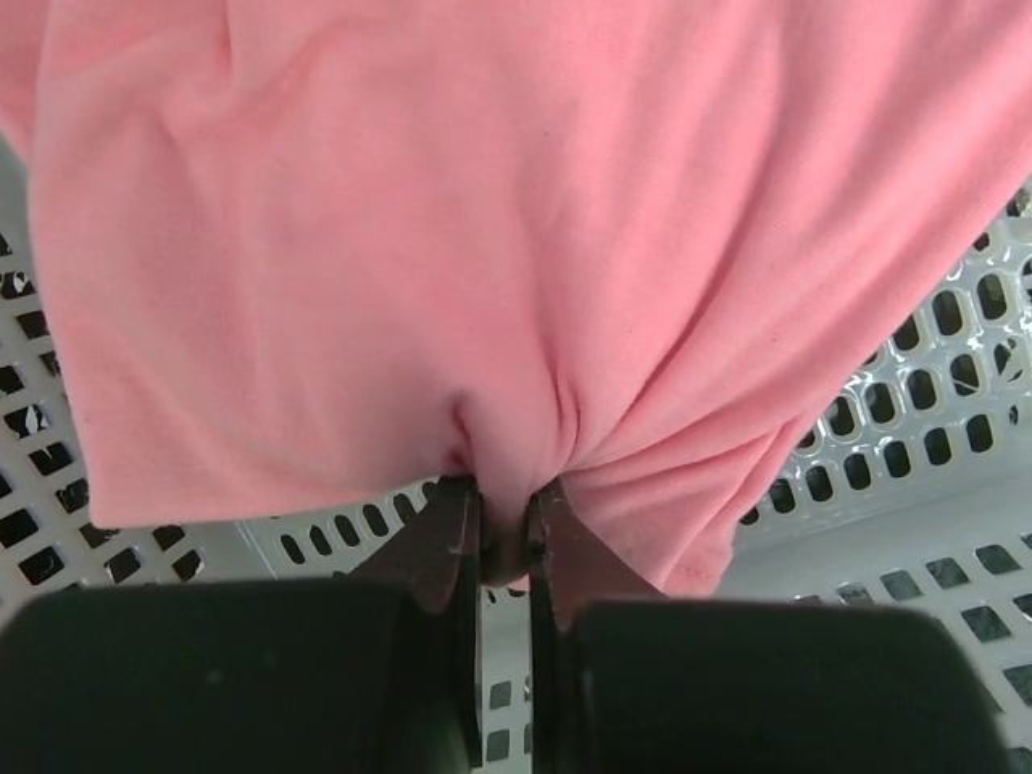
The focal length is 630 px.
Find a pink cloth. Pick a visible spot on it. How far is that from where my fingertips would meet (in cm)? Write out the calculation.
Where the fingertips would meet: at (510, 474), depth ≈ 14.9 cm
Pink cloth: at (366, 245), depth ≈ 12.4 cm
Forward = object depth - fingertip depth = 12.4 - 14.9 = -2.5 cm
Right of the fingertips ≈ -2.8 cm
Down from the fingertips ≈ -4.8 cm
Total distance = sqrt(forward^2 + right^2 + down^2) = sqrt((-2.5)^2 + (-2.8)^2 + (-4.8)^2) = 6.1 cm
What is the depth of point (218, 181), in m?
0.125
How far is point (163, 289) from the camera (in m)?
0.129
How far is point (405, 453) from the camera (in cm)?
13.1
